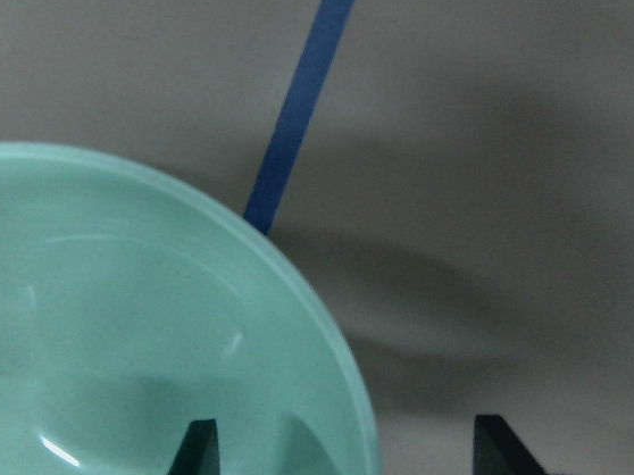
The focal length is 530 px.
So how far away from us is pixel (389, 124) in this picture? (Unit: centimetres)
16.8 centimetres
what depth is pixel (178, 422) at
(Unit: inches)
6.8 inches
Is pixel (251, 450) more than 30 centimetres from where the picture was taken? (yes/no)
no
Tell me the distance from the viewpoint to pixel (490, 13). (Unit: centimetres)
16.5 centimetres
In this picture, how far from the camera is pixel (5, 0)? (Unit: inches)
6.5 inches
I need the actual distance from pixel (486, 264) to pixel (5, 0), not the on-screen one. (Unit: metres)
0.175 metres
